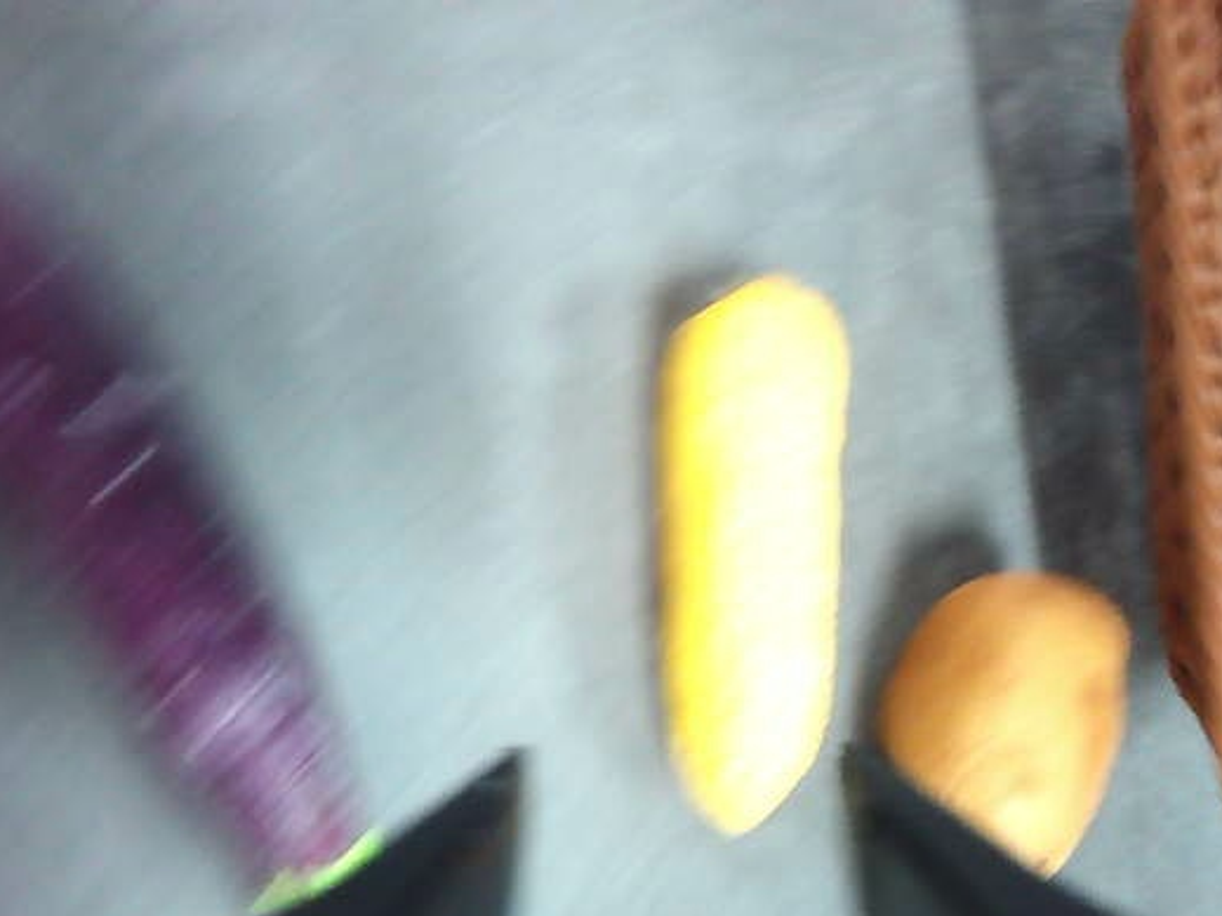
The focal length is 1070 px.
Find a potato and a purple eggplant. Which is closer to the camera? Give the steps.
Potato: pixel (1001, 719), depth ≈ 28.2 cm
Purple eggplant: pixel (38, 406), depth ≈ 18.8 cm
Depths: 18.8 < 28.2
Answer: purple eggplant
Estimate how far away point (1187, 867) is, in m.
0.38
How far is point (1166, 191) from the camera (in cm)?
30.0
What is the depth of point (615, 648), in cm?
28.1
